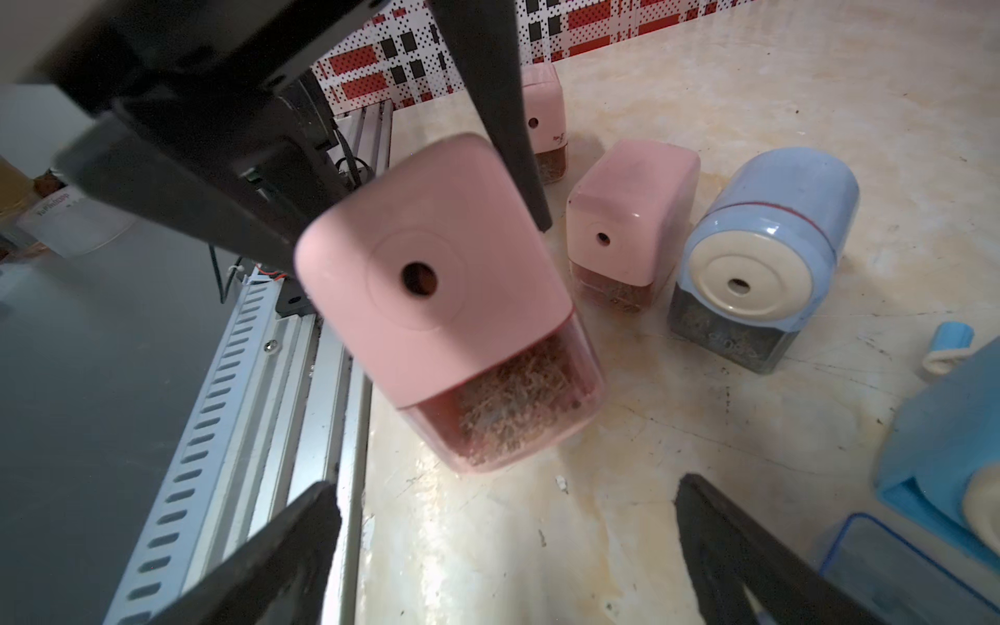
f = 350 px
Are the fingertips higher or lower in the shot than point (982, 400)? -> The fingertips are lower in the shot.
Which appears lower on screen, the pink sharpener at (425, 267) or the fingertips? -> The fingertips are lower in the photo.
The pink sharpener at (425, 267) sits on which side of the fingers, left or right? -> Relative to the end effector, the pink sharpener at (425, 267) falls on the left.
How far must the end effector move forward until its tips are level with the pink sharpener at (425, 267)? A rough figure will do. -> The forward offset of the pink sharpener at (425, 267) from the gripper's fingertips along the tool axis is 1 cm.
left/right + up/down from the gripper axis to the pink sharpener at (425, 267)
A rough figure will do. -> The alignment correction needed for the pink sharpener at (425, 267) in the gripper frame is 2 cm to the left and 6 cm up.
